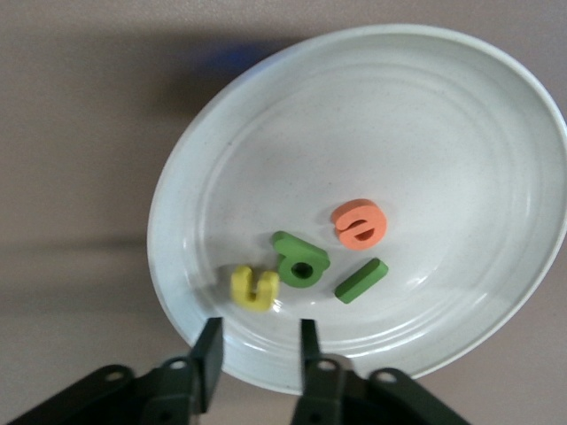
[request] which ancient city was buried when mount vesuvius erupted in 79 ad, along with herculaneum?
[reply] pompeii
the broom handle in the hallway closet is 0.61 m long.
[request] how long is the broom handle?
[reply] the broom handle is 0.61 m long.
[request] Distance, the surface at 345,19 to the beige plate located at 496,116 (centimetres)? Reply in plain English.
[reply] distance from the surface at 345,19 to the beige plate located at 496,116 is roughly 7.8 cm
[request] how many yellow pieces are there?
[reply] just one
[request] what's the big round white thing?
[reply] it's a plate with a raised rim.
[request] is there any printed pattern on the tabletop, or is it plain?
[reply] the tabletop looks plain, with no printed pattern.
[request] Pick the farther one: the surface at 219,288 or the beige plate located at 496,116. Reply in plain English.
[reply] From the camera's viewpoint, the farther of the surface at 219,288 and the beige plate located at 496,116 is the surface at 219,288.
